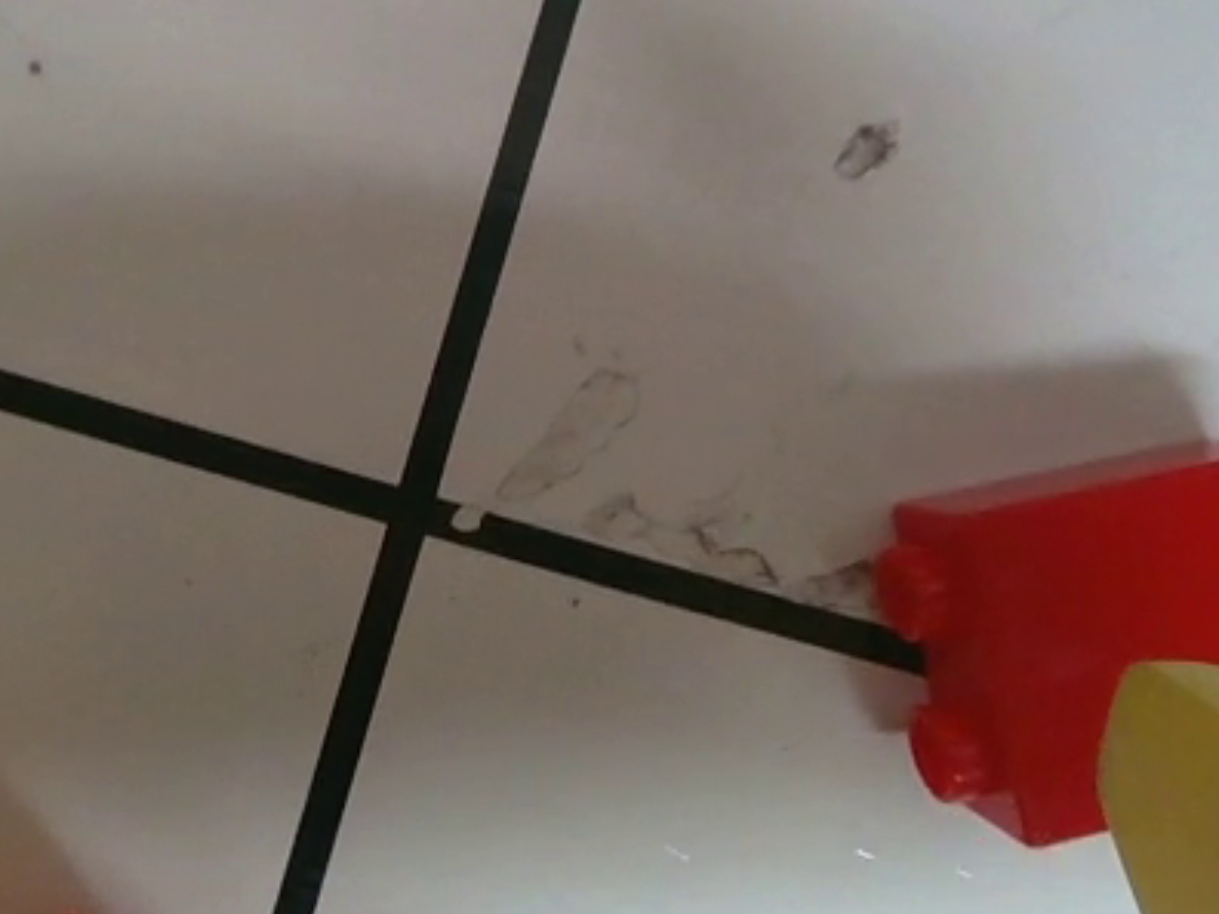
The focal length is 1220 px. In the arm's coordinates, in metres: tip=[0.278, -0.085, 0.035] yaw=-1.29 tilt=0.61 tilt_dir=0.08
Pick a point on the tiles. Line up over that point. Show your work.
Tiles: at (509, 737)
Where the gripper would land: (460, 653)
Gap right in the picture: about 0.005 m
Gap up in the picture: about -0.008 m
Picture right, in the arm's axes = (cos(yaw), sin(yaw)) = (cos(-1.29), sin(-1.29)) = (0.277, -0.961)
Picture up, in the arm's axes = (-sin(yaw), cos(yaw)) = (0.961, 0.277)
Move = gap right * picture right + gap up * picture up = 0.005 * (0.277, -0.961) + (-0.008) * (0.961, 0.277) = (-0.006, -0.007) m
Target = tip + move = (0.278, -0.085) + (-0.006, -0.007) = (0.272, -0.092) m
Distance to move = sqrt((-0.006)^2 + (-0.007)^2) = 0.009 m
Lined up before the move (within 0.02 m)? 0.009 < 0.02, so yes
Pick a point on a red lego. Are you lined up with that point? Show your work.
Red lego: at (1125, 595)
Where the gripper would land: (460, 653)
Gap right in the picture: about 0.062 m
Gap up in the picture: about 0.007 m
Picture right, in the arm's axes = (cos(yaw), sin(yaw)) = (cos(-1.29), sin(-1.29)) = (0.277, -0.961)
Picture up, in the arm's axes = (-sin(yaw), cos(yaw)) = (0.961, 0.277)
Move = gap right * picture right + gap up * picture up = 0.062 * (0.277, -0.961) + 0.007 * (0.961, 0.277) = (0.024, -0.058) m
Target = tip + move = (0.278, -0.085) + (0.024, -0.058) = (0.302, -0.143) m
Distance to move = sqrt(0.024^2 + (-0.058)^2) = 0.063 m
Lined up (within 0.02 m)? 0.063 >= 0.02, so no
